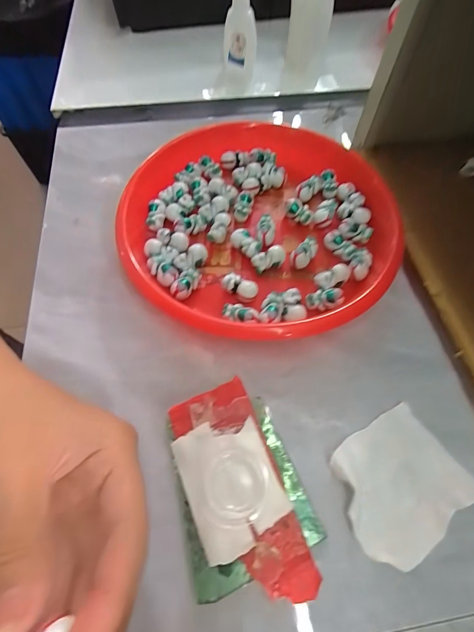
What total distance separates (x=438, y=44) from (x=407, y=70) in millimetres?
22

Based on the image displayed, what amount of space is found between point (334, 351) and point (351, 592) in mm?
124

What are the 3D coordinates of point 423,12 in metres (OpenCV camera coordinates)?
(0.118, -0.192, 0.209)

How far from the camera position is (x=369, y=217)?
0.831ft

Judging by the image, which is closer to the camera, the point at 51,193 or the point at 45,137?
the point at 51,193

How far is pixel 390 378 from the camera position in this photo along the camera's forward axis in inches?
8.11

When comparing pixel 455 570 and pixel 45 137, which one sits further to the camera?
pixel 45 137

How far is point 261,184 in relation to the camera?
0.269m

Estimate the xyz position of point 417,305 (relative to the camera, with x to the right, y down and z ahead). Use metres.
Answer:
(0.127, -0.007, 0.232)

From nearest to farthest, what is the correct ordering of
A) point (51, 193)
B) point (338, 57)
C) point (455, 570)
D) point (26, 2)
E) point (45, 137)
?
point (455, 570), point (51, 193), point (338, 57), point (26, 2), point (45, 137)

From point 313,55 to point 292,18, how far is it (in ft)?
0.185

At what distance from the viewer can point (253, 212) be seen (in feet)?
0.872

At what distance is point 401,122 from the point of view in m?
0.282

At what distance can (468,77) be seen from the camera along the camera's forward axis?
0.260 m

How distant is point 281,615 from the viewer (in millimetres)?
153

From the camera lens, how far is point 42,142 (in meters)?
1.138

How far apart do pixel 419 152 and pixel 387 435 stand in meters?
0.269

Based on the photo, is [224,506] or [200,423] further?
[200,423]

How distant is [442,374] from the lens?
8.22 inches

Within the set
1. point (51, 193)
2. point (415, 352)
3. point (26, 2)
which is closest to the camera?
point (415, 352)

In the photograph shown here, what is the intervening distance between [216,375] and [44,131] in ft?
4.210

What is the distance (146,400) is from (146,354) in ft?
0.102

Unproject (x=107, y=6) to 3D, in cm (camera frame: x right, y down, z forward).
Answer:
(-15.4, -36.7, 39.1)
